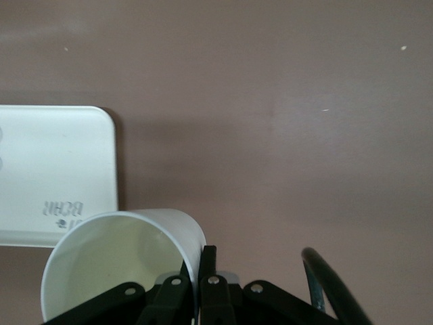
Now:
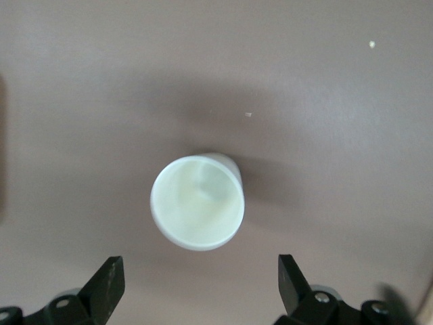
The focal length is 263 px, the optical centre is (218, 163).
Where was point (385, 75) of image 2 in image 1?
[417, 66]
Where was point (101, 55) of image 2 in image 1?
[205, 85]
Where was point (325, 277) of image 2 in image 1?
[402, 220]
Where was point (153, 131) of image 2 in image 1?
[254, 136]
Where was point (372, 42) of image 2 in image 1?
[404, 46]
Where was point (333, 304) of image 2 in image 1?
on the gripper
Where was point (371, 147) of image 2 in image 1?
[416, 117]
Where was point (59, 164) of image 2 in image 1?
[175, 178]
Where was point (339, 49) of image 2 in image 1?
[382, 54]
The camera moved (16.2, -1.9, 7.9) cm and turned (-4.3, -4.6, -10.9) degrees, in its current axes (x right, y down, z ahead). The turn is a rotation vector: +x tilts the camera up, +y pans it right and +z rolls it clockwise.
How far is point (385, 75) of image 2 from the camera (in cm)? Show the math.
In image 1: (417, 66)
Lens distortion: small
Corrected for the turn = (417, 66) rotated by (4.3, 4.6, 10.9) degrees = (477, 81)
Disparity in x = 477 − 385 = 92 px
Pixels from centre = 477 − 218 = 259 px
Depth = (focal length × move right − pixels from centre × move ahead) / disparity = (263 × 16.2 − 259 × 7.9) / 92 = (4260.6 − 2046.1) / 92 = 2214.5 / 92 = 24.1 cm
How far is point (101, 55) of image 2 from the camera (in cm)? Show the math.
In image 1: (205, 85)
Lens distortion: small
Corrected for the turn = (205, 85) rotated by (4.3, 4.6, 10.9) degrees = (243, 64)
Disparity in x = 243 − 101 = 142 px
Pixels from centre = 243 − 218 = 25 px
Depth = (focal length × move right − pixels from centre × move ahead) / disparity = (263 × 16.2 − 25 × 7.9) / 142 = (4260.6 − 197.5) / 142 = 4063.1 / 142 = 28.6 cm
